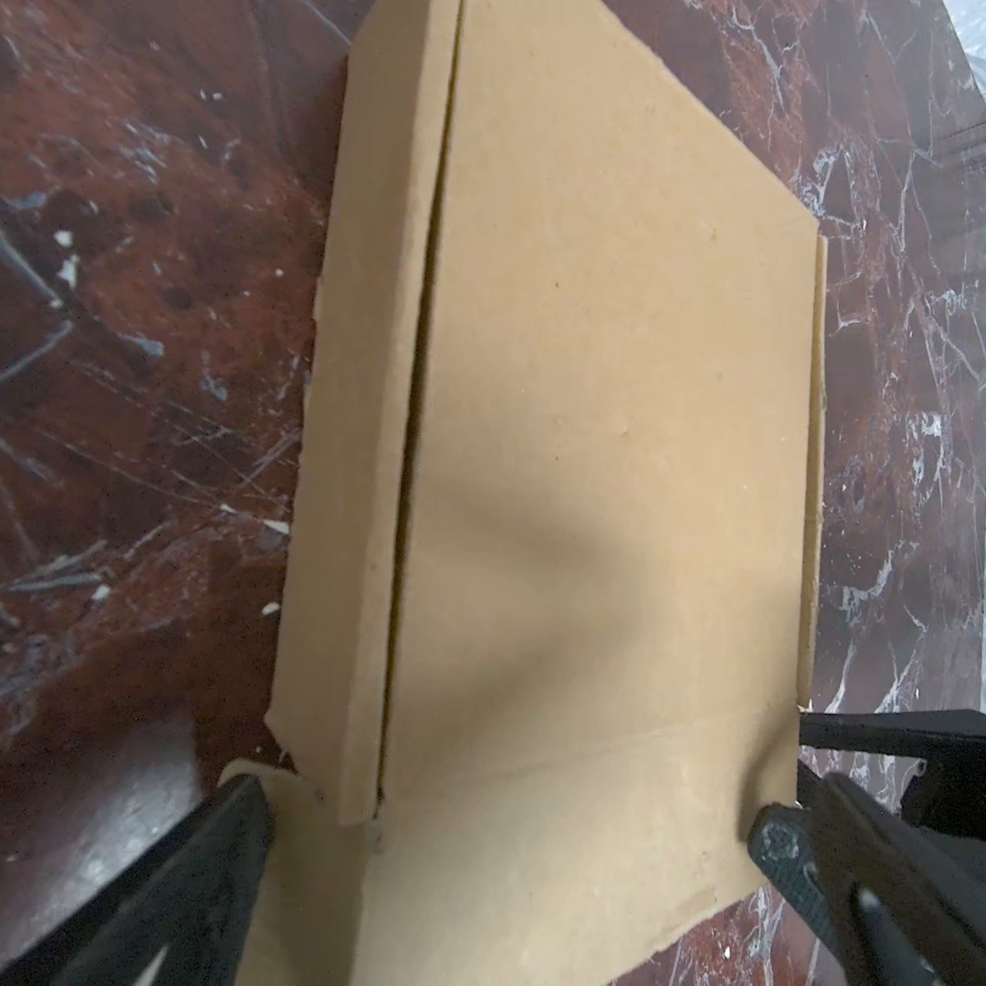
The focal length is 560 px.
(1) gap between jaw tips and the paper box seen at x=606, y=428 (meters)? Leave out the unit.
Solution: 0.072
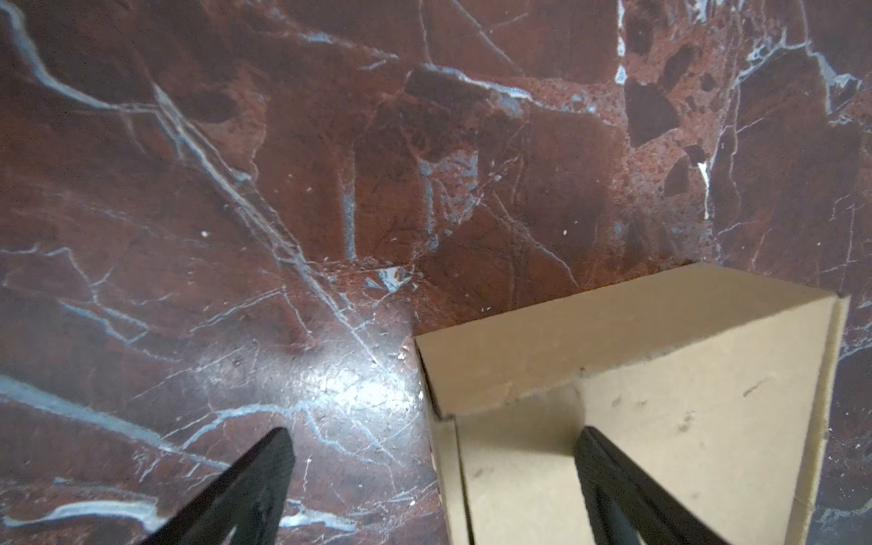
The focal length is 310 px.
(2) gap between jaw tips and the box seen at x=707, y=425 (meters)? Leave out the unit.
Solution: 0.097
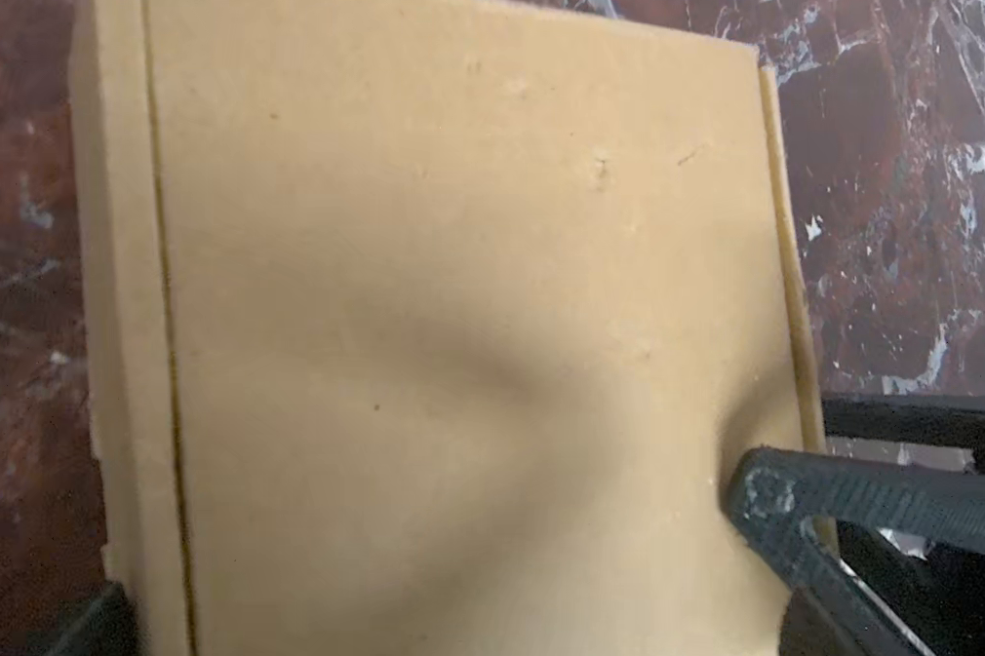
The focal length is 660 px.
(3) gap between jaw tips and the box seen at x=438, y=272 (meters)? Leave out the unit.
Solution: 0.049
